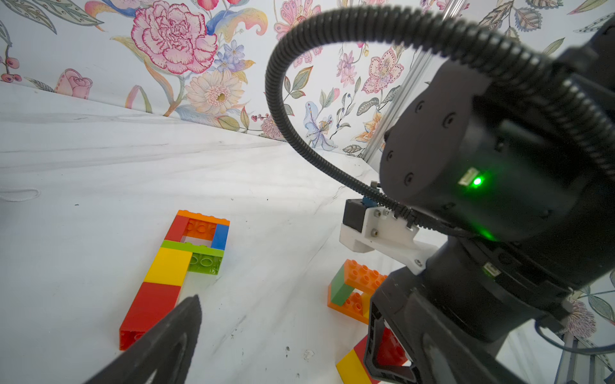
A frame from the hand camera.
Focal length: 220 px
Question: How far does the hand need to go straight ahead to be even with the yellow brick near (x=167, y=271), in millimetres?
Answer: 88

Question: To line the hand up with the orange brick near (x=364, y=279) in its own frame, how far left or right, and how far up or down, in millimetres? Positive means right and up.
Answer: (72, -125)

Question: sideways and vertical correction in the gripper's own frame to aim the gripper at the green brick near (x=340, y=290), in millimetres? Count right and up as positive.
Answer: (45, -140)

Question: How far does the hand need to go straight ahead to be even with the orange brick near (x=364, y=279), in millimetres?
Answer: 125

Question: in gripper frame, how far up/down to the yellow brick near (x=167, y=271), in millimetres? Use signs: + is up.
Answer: -72

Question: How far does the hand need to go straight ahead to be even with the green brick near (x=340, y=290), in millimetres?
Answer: 123

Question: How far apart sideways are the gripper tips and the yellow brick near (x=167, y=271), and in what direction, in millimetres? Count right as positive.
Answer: -131

